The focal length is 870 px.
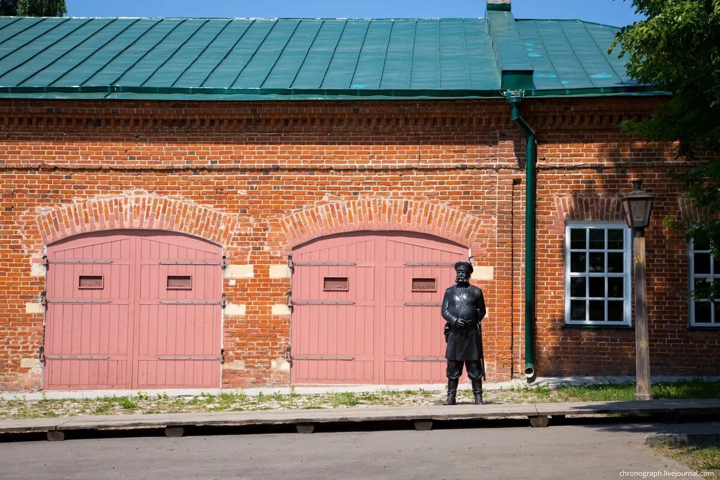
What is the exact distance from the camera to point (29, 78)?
42.0 ft

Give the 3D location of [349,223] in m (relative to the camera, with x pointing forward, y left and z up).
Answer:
(12.24, 0.15, 0.23)

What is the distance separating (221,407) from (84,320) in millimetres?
3111

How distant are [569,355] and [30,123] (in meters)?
8.28

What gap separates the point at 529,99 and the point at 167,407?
20.8 feet

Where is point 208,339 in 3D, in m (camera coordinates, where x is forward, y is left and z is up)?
(12.34, 2.14, -1.40)

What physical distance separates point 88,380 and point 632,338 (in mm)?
7640

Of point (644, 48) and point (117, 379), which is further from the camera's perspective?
point (117, 379)

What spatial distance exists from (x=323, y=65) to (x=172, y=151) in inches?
111

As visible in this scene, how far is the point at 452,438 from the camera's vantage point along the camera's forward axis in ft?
27.0

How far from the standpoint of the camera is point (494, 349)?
12094mm

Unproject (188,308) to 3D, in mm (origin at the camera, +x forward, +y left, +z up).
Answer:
(12367, 2426, -973)

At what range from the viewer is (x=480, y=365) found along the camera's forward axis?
1012 cm

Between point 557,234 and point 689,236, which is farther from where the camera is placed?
point 557,234

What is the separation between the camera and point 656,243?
12133 millimetres

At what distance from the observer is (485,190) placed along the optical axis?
12.2 m

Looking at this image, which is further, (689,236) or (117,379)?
(117,379)

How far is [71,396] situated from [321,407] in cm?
380

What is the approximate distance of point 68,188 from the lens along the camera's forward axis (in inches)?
489

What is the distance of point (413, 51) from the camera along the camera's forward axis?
47.2ft

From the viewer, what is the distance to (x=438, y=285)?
12.2m
